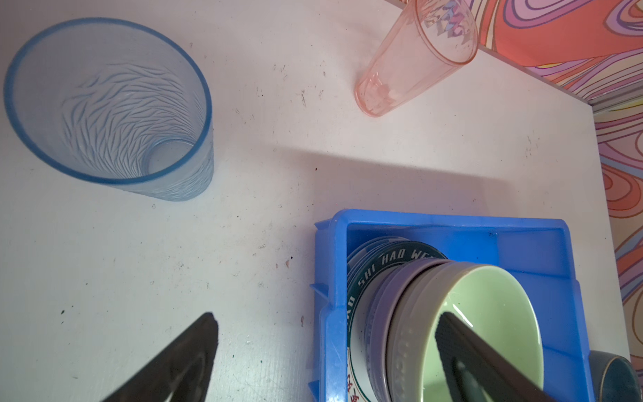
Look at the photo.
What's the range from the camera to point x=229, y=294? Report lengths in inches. About 10.0 in from the camera.
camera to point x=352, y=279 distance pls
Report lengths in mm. I'd say 244 mm.
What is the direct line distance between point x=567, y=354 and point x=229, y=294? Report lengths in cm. Roughly 44.7 cm in a straight line.
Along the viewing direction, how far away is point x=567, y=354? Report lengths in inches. Somewhere near 12.3 in.
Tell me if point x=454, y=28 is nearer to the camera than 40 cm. Yes
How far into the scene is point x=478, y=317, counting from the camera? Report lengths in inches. Depth: 9.5 in.
